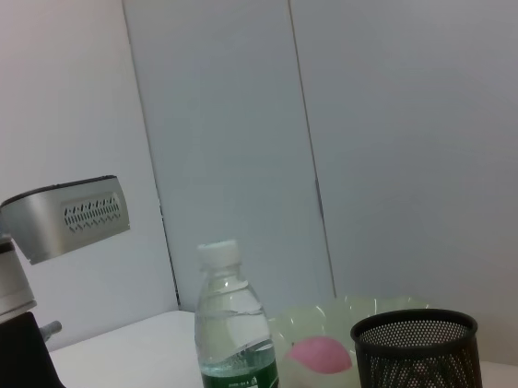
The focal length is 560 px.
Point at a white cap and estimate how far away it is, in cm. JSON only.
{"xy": [216, 255], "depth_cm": 41.4}
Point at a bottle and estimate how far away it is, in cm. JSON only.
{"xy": [232, 332], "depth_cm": 41.2}
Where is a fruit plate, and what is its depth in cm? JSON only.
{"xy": [306, 387], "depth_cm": 48.7}
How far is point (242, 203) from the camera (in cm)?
81.4
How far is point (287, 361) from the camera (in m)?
0.50
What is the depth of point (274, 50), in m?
0.70
